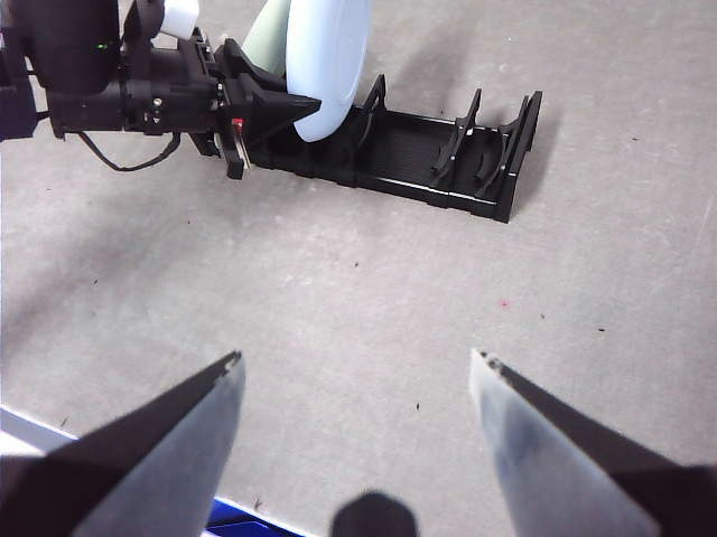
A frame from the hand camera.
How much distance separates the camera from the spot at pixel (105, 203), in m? 0.630m
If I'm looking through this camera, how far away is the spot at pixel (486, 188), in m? 0.537m
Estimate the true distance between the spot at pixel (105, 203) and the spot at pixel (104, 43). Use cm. 30.1cm
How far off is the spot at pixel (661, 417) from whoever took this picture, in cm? 43.0cm
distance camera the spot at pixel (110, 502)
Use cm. 7.1cm
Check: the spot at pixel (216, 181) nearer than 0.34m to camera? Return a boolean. false
